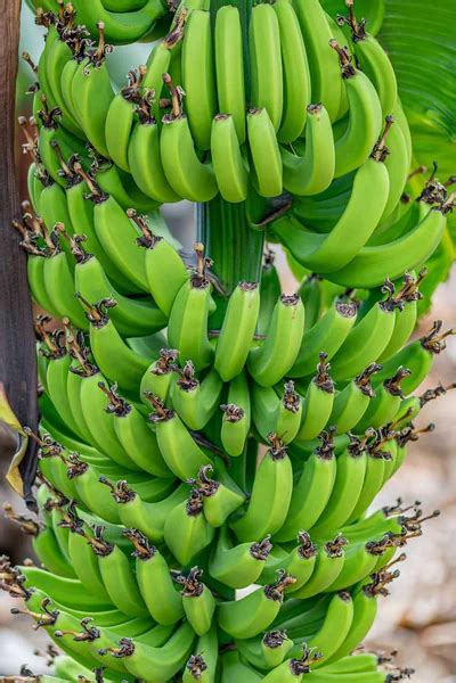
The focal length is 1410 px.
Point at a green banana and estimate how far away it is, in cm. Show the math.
Position in the image: (198, 76)
Endpoints: (196, 9), (202, 148)
Size in pixels = sqrt((202 - 196)**2 + (148 - 9)**2) = 139 px
True size ~ 14.0 cm
Distance = focal length * true size / size in pixels = 1410 * 14.0 / 139 = 142.0 cm
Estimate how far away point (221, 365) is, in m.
1.45
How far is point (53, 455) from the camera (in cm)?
151.4
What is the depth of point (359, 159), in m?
1.44
